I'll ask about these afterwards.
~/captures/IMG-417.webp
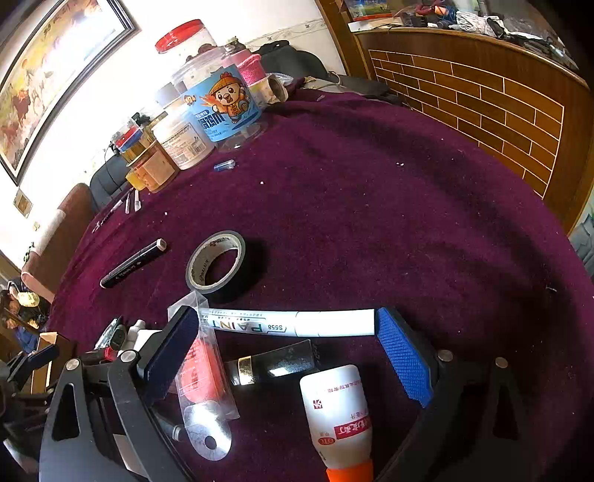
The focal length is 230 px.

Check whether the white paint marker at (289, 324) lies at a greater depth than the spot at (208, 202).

no

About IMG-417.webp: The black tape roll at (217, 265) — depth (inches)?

7.4 inches

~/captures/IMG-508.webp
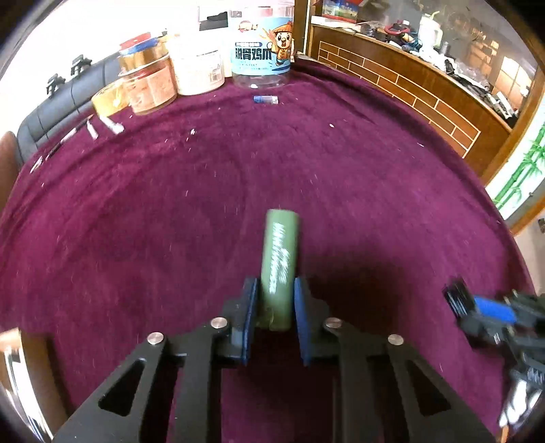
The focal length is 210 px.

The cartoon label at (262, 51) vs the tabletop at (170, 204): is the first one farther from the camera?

yes

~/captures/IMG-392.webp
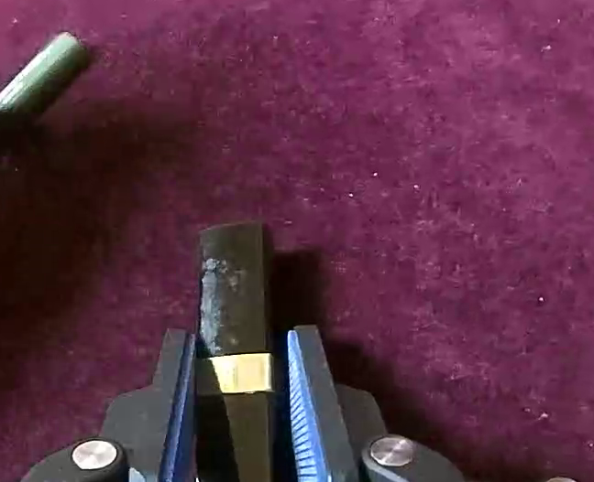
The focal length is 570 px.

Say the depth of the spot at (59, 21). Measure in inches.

10.0 inches

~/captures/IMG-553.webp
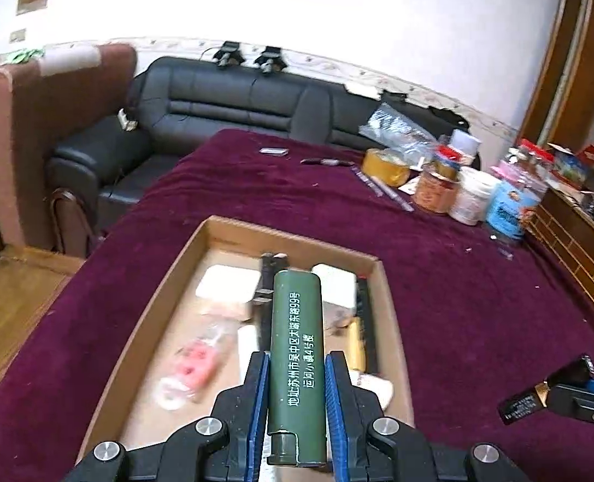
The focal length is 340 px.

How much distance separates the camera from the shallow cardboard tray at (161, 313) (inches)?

10.3 inches

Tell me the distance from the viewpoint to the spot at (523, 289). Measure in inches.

19.2 inches

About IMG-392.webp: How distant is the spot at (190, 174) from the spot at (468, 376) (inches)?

4.0 inches

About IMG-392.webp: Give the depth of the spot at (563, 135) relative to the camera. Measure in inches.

5.3 inches

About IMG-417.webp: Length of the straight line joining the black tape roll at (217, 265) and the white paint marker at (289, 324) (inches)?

3.8 inches

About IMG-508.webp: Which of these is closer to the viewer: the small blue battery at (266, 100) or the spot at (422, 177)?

the spot at (422, 177)

